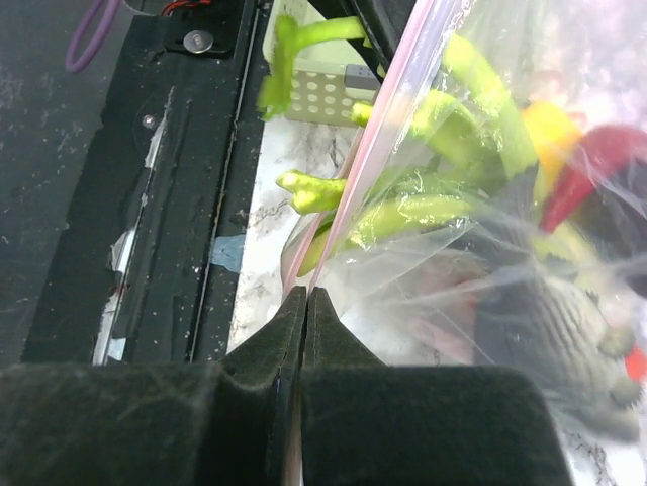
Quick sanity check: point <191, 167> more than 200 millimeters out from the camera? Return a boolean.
true
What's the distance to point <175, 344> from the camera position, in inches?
roughly 12.0 inches
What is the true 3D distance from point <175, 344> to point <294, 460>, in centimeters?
roughly 26.1 centimeters
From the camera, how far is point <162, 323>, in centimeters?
roughly 30.9 centimeters
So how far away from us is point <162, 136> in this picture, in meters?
roughly 0.365 meters
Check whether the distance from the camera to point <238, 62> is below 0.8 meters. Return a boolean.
true
